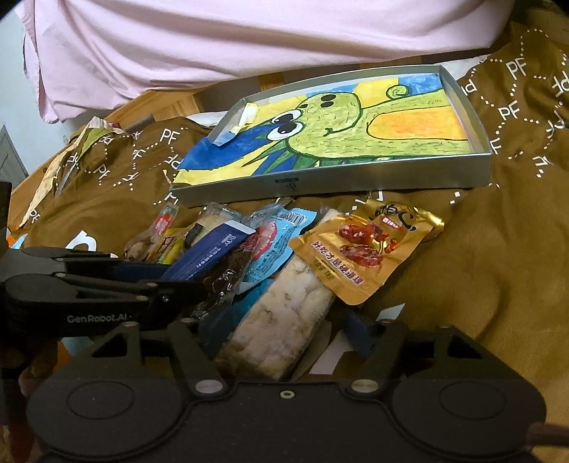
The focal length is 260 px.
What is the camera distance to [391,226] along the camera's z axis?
16.4cm

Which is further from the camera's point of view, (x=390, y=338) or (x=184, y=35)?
(x=184, y=35)

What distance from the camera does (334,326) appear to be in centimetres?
14.0

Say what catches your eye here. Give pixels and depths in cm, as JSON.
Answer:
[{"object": "tray", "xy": [474, 119], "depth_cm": 18.7}, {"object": "pink sheet", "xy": [248, 38], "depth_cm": 34.6}, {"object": "rice bar", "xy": [280, 313], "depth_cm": 13.9}, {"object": "gold packet", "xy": [362, 249], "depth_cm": 15.9}]

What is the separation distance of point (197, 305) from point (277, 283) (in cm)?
6.9

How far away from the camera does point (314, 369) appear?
0.405ft

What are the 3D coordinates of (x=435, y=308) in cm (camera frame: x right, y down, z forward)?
(7.6, 3.2, 11.9)

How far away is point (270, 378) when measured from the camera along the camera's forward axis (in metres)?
0.119

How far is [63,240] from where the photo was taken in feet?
0.909

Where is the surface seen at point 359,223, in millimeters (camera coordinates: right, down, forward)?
(47, -15, 171)

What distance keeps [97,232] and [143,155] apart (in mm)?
180

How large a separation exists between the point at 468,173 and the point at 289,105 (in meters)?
0.317

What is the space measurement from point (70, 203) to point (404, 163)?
1.584 feet

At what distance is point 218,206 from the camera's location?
0.272 meters

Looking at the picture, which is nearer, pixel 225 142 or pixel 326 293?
pixel 326 293

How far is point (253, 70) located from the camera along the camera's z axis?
390 mm

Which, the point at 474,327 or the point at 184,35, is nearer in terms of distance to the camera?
the point at 474,327

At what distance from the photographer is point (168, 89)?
44.3 cm
